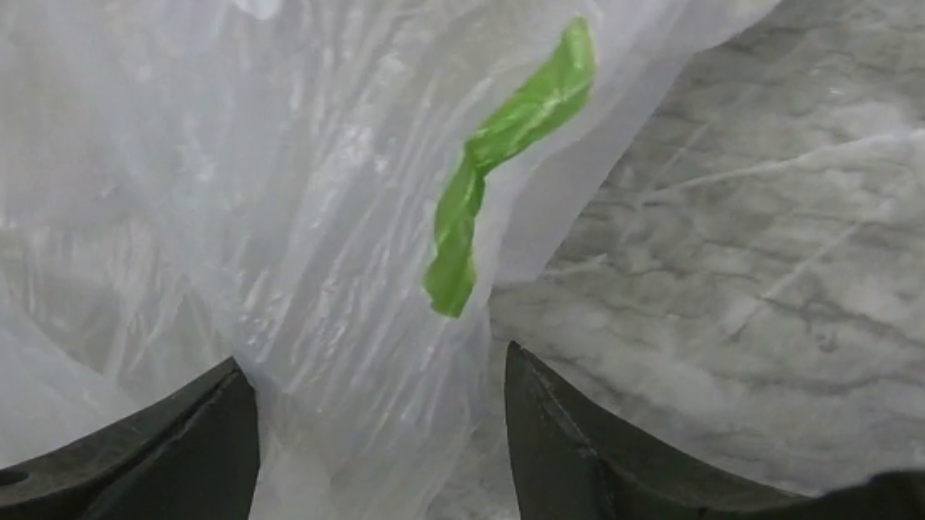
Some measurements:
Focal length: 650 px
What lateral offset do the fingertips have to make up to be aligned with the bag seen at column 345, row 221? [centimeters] 1.2 cm to the left
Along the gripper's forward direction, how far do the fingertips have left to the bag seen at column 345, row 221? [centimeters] About 4.7 cm
